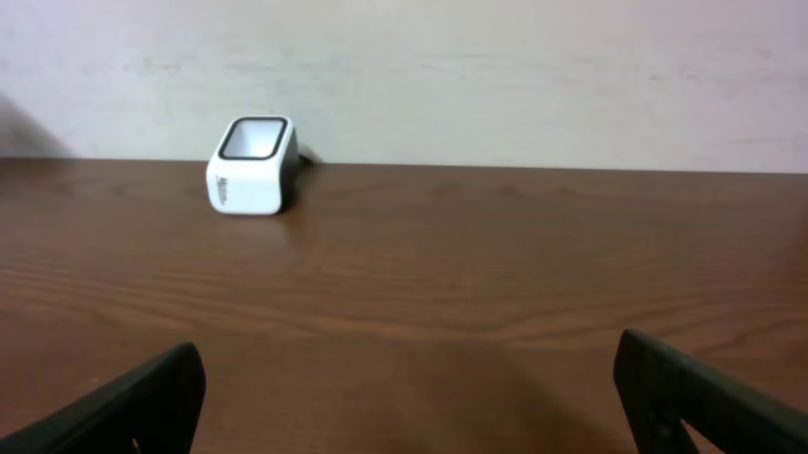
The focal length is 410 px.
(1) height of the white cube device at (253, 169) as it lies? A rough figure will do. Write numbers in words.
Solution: Eight centimetres
